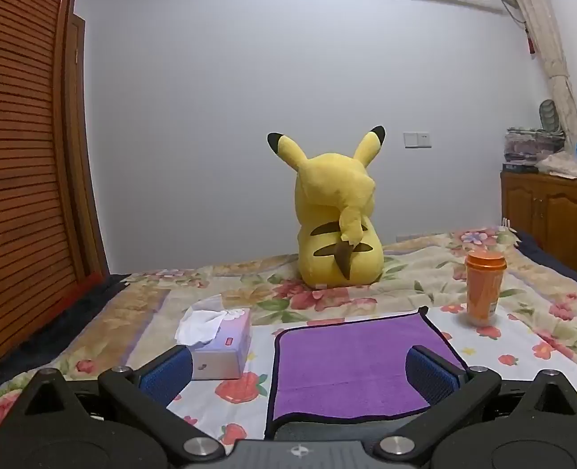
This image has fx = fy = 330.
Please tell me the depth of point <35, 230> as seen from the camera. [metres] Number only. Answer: 0.69
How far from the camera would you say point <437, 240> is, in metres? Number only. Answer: 1.12
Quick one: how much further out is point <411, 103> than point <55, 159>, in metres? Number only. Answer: 0.95
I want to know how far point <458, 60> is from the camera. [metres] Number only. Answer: 1.67
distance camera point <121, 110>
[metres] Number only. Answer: 1.72
